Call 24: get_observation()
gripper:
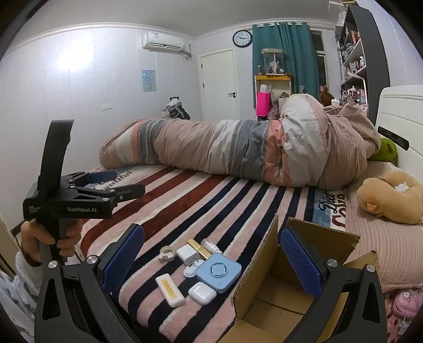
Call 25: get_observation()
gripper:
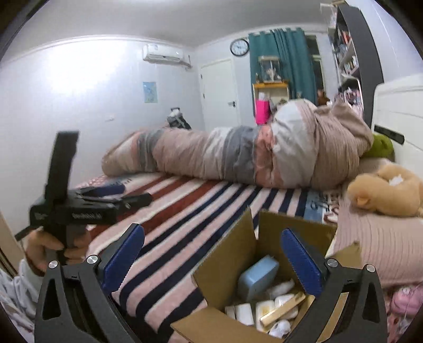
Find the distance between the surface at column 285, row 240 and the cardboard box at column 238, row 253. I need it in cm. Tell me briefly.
14.5 cm or so.
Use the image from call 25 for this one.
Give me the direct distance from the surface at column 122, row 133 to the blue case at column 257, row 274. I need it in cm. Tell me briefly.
Looks like 264.5 cm.
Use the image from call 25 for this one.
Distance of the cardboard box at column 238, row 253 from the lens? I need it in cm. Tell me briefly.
Somewhere near 23.4 cm.
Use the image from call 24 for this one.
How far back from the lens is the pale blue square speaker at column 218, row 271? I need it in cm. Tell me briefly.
Around 31.2 cm.
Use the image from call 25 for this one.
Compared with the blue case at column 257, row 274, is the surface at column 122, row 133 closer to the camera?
No.
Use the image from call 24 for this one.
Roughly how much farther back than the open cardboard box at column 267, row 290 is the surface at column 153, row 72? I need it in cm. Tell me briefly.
By about 203.0 cm.
